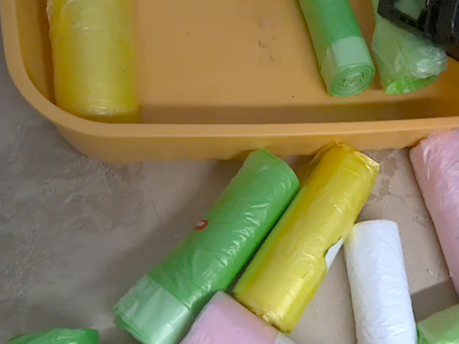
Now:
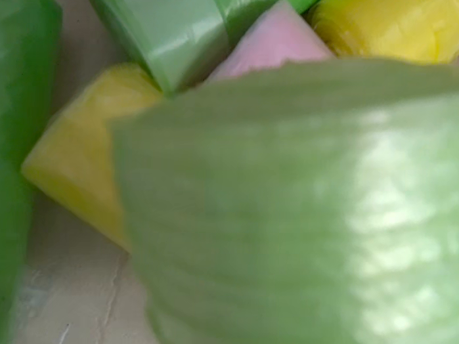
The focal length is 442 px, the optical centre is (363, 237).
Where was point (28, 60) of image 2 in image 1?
out of view
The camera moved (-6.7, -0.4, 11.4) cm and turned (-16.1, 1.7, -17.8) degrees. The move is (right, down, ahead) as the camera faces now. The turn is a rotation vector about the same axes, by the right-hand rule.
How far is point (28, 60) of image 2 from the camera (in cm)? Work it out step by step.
Same point in image 1: out of view, so can't triangulate
Estimated depth ≈ 12.6 cm
